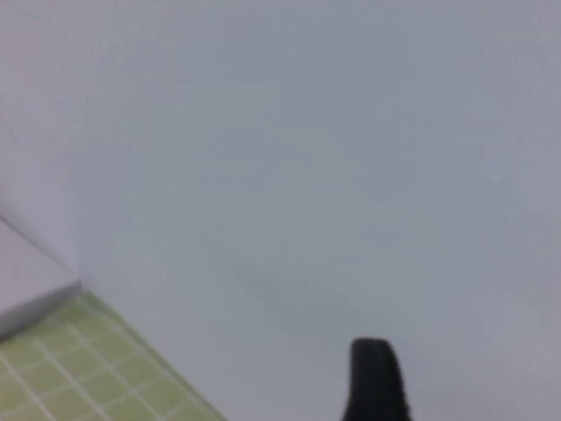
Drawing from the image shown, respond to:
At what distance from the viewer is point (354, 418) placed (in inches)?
3.63

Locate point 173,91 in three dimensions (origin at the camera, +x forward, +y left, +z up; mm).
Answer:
(493, 82, 92)

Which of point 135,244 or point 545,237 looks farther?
point 135,244

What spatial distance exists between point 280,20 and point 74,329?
496mm

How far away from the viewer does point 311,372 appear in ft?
1.649

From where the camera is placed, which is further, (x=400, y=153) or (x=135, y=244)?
(x=135, y=244)

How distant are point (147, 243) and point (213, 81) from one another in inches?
8.40

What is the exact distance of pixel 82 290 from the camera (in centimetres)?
80.2

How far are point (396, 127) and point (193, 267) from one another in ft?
0.890

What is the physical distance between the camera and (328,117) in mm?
392

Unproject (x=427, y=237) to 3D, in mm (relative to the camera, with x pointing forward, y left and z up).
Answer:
(375, -85, -16)

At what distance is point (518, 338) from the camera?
1.170 feet

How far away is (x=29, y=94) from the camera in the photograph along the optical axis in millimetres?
671

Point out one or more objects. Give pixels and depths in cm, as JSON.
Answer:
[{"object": "mat", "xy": [53, 365], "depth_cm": 69.0}]

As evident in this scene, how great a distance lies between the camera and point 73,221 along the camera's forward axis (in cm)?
71.1

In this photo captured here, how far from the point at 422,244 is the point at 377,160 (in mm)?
55

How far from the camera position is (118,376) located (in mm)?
685

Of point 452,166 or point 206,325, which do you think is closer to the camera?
point 452,166
